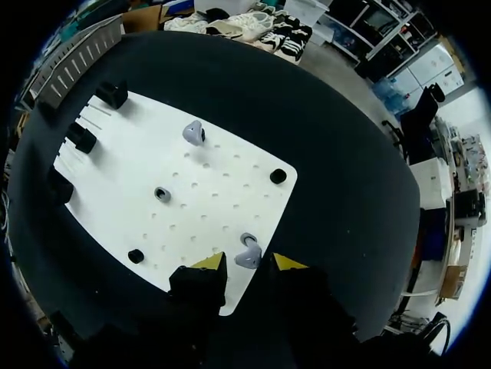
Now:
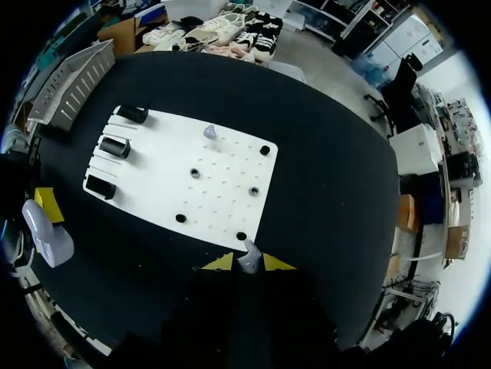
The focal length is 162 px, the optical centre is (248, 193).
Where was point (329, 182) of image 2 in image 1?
[354, 230]
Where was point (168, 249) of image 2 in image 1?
[123, 285]
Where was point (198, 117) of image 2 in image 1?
[189, 110]
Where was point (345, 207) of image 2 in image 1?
[364, 262]
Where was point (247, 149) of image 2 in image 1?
[251, 169]
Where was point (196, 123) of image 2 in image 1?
[182, 118]
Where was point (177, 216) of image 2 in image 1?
[132, 253]
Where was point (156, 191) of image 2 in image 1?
[112, 209]
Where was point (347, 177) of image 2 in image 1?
[373, 224]
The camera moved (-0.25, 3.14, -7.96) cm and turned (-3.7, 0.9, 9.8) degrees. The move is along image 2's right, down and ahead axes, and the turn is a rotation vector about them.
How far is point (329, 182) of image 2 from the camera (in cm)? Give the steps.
In image 1: (354, 230)
Lens distortion: too large to triangulate
Depth by eye ≈ 25.3 cm
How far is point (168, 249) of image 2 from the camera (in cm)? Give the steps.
In image 1: (123, 285)
Lens distortion: too large to triangulate
Depth by eye ≈ 19.2 cm
